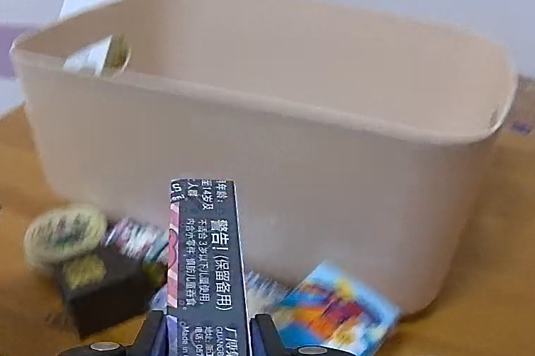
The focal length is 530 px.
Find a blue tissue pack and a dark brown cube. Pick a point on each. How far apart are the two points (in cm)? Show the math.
Blue tissue pack: pixel (339, 311), depth ≈ 23.5 cm
Dark brown cube: pixel (101, 282), depth ≈ 26.7 cm
Difference across the image ≈ 11.5 cm
Depth difference = 26.7 − 23.5 = 3.2 cm
Distance = √(difference across the image² + depth difference²) = √(11.5² + 3.2²) = 11.9 cm
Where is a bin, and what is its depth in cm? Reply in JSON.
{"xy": [271, 127], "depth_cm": 23.0}
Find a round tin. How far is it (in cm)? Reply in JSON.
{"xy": [66, 236], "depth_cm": 31.6}
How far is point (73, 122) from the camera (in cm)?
30.4
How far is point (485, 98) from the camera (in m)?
0.335
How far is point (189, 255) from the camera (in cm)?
15.0
